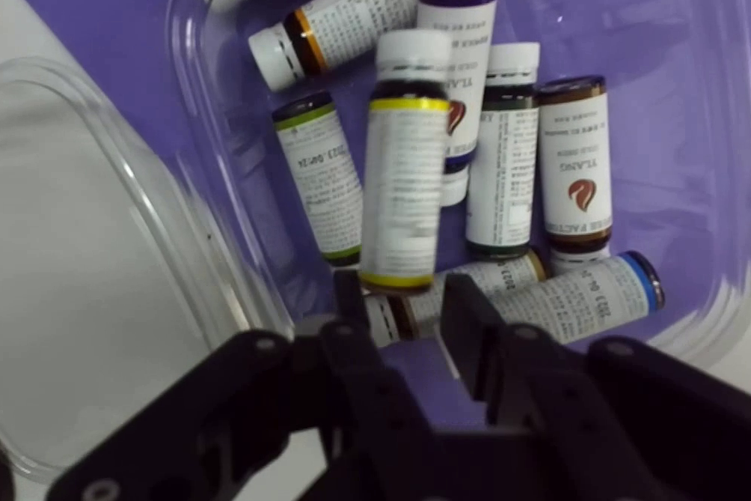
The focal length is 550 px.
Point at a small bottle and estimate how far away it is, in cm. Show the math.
Pixel: (503, 164)
Edges: (496, 260), (511, 44)
Apparent span = √((511 − 496)² + (260 − 44)²) = 217 px
Real span ≈ 7.6 cm
Distance from the camera = focal length × real span / apparent span = 550 × 7.6 / 217 = 19.3 cm
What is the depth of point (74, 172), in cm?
21.8
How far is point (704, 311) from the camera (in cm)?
24.4
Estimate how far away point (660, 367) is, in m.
0.113
